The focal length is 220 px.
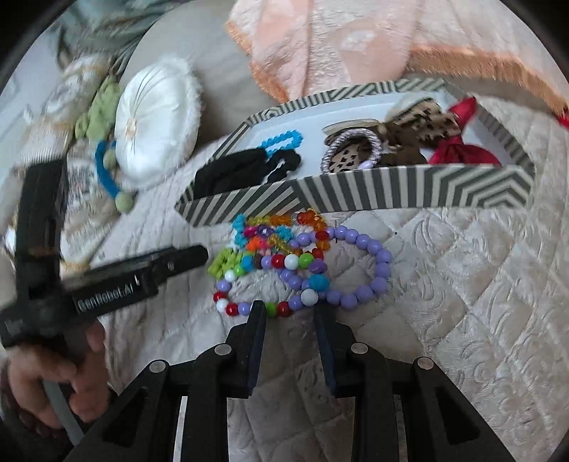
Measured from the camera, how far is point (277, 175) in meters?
0.198

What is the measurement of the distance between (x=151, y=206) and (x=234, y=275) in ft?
1.214

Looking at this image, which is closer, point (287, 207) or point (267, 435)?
point (267, 435)

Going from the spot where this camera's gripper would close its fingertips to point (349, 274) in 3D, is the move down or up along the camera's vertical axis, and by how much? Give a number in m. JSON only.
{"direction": "up", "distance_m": 0.023}

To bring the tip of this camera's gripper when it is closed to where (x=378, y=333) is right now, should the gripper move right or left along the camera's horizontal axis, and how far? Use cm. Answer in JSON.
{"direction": "right", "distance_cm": 4.5}

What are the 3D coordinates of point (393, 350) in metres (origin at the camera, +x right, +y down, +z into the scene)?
(0.052, 0.047, 0.090)

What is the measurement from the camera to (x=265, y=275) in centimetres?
15.2

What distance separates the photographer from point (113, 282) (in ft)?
0.280

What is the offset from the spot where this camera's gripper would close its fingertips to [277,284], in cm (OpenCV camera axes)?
(-0.7, -1.5, 1.4)

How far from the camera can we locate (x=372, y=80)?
0.873ft

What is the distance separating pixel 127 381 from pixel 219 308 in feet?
0.446

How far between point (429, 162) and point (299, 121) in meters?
0.233

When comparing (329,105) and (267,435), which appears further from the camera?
(329,105)

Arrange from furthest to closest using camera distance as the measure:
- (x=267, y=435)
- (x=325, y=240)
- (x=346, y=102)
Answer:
(x=346, y=102), (x=325, y=240), (x=267, y=435)

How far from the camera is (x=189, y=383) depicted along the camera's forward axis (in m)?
0.063

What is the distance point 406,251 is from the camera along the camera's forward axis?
11.9 cm

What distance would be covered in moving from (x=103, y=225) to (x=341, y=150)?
68.6 cm

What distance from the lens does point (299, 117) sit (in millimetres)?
302

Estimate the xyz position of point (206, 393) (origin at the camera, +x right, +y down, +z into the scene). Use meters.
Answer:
(-0.025, 0.043, 0.055)

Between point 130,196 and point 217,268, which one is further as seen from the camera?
point 130,196

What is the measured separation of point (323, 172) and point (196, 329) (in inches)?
6.51

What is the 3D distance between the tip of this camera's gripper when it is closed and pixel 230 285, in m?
0.052

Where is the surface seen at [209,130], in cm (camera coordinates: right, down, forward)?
(-22.0, -34.8, 52.9)

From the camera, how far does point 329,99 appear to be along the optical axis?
265 millimetres

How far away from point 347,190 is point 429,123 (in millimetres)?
100

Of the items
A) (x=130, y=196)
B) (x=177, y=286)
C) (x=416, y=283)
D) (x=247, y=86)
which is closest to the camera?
(x=416, y=283)

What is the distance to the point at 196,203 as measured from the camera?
0.195m
